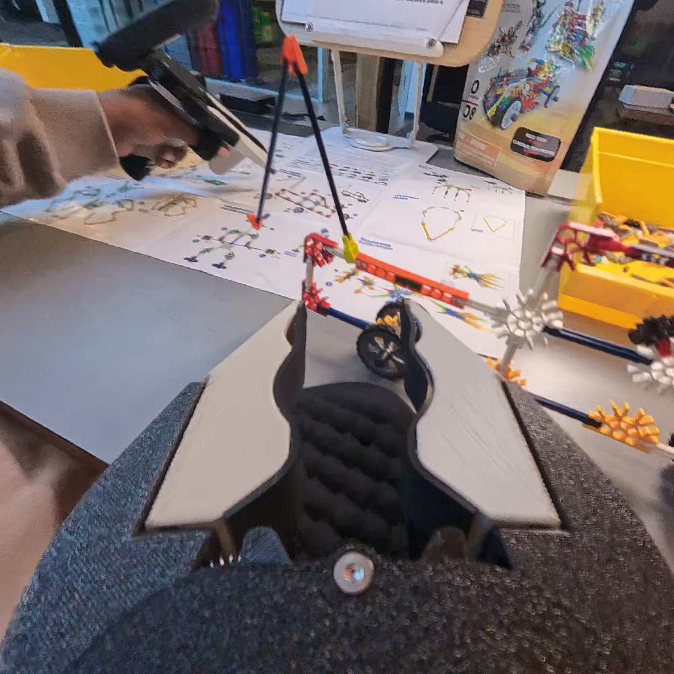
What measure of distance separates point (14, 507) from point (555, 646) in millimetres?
261

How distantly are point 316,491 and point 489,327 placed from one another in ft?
0.694

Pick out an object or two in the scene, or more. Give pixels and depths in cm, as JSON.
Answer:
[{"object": "toy box", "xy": [546, 64], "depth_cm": 47.4}, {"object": "rod-and-connector toy truck", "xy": [527, 319], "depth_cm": 20.0}]

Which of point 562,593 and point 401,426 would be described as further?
point 401,426

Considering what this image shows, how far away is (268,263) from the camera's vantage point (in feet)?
1.226

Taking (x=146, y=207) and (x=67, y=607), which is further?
(x=146, y=207)

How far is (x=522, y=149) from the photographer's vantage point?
528 mm

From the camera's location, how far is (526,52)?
1.635ft

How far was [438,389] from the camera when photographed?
0.089 meters

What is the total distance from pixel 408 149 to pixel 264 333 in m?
0.671

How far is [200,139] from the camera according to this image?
1.372 feet

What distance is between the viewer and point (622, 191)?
45.8 centimetres

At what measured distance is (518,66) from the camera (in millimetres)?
513

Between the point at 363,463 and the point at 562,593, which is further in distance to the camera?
the point at 363,463

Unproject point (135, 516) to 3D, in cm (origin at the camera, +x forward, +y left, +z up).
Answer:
(6.4, 3.5, -3.1)

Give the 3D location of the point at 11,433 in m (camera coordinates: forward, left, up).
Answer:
(0.243, 0.207, -0.062)

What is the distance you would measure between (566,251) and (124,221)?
440 millimetres

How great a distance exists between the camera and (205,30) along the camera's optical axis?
4.316 metres
